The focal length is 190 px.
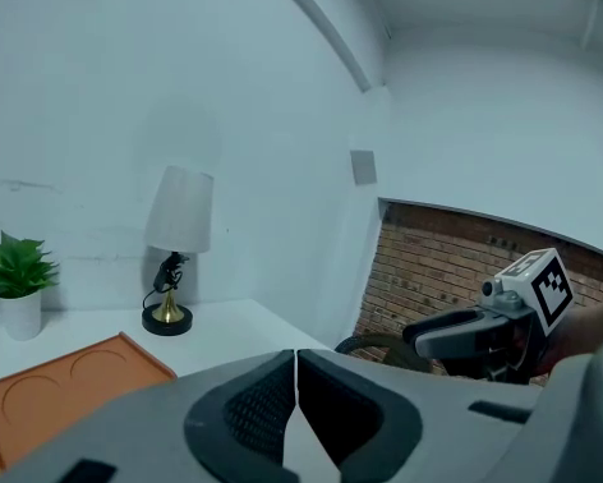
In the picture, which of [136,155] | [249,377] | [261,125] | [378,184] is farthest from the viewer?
[378,184]

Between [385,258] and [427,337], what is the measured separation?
49.67 inches

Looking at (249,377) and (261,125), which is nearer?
(249,377)

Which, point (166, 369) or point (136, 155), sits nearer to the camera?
point (166, 369)

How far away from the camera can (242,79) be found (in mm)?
535

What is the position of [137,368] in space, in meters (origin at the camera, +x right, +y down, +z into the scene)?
(-0.233, 0.177, 0.187)

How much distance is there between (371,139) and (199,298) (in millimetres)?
1301

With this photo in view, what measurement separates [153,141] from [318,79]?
2.707 ft

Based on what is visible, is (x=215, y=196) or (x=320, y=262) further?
(x=320, y=262)

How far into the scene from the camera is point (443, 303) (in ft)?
3.471

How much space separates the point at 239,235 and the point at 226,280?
16.8 cm

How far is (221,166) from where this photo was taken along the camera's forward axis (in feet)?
1.848

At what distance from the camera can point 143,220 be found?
415 millimetres

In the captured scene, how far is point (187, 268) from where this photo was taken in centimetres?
53.2

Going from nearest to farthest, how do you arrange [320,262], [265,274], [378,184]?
[265,274] < [320,262] < [378,184]

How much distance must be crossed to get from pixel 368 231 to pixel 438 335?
112.9 cm

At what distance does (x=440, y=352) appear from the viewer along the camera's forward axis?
154mm

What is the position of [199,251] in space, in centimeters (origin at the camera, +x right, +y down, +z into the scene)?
(-22.7, 1.9, 40.1)

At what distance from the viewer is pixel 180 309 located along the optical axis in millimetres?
456

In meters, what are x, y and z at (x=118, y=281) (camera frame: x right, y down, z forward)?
(-0.475, 0.097, 0.377)

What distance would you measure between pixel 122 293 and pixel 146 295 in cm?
6.9

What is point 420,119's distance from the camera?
109.8 cm

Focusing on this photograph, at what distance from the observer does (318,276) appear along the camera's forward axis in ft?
3.758
